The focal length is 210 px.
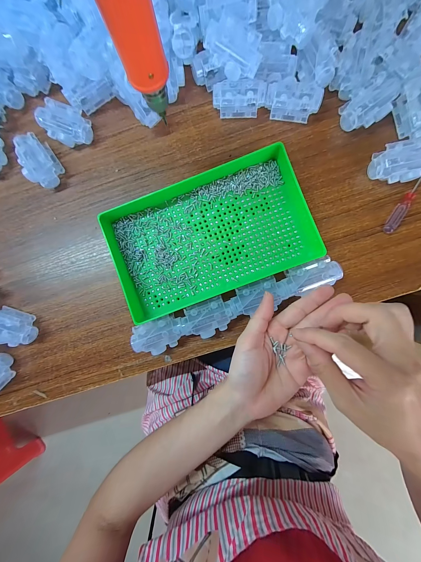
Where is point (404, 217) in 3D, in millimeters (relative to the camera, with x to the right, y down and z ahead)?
(255, -83, 277)

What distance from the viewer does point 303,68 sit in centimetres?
27.7

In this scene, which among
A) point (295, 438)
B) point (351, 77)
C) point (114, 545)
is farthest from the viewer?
point (295, 438)

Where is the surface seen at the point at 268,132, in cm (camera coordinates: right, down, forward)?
(8.1, -20.7, 29.4)

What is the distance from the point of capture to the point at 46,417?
113.5 centimetres

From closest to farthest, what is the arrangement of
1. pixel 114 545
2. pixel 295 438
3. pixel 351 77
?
pixel 114 545 < pixel 351 77 < pixel 295 438

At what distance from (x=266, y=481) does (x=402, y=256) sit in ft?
1.140

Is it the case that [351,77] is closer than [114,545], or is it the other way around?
[114,545]

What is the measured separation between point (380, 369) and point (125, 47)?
29.3 centimetres

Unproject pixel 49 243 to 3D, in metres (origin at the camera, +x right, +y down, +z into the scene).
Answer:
(-0.231, -0.054, 0.303)

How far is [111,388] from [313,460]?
1.477 metres

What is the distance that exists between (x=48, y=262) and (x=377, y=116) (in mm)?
481

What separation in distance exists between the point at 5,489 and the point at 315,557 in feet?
5.019

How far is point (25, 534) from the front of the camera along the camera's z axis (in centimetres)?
99.1

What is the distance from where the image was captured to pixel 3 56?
26.7 cm

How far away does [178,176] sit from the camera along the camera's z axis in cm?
30.0

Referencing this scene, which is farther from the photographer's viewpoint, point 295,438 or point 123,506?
point 295,438

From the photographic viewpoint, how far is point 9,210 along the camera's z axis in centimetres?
30.3

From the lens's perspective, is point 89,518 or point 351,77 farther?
point 351,77

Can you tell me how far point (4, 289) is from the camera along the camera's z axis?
1.014 feet

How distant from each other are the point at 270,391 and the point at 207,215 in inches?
8.76

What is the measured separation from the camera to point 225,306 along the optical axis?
10.48 inches

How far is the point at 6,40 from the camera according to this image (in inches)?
9.90
